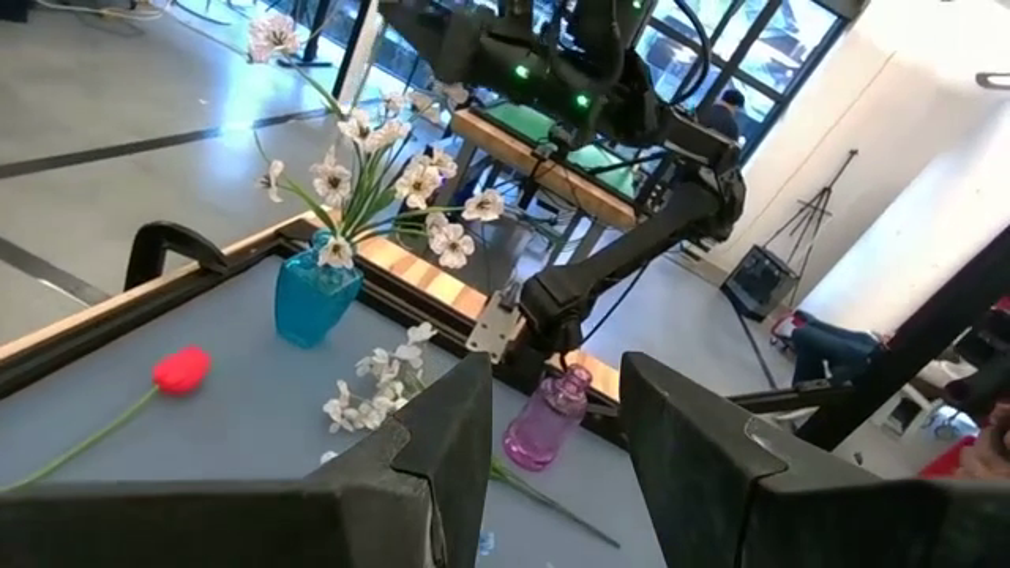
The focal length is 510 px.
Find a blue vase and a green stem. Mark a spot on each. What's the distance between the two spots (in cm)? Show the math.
Blue vase: at (317, 289), depth ≈ 52.0 cm
Green stem: at (128, 415), depth ≈ 41.3 cm
Offset across the image ≈ 15.5 cm
Depth offset = 52.0 - 41.3 = 10.7 cm
Distance = √(offset across the image² + depth offset²) = √(15.5² + 10.7²) = 18.8 cm
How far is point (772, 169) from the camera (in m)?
4.555
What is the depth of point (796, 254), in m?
4.570
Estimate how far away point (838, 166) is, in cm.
430.4
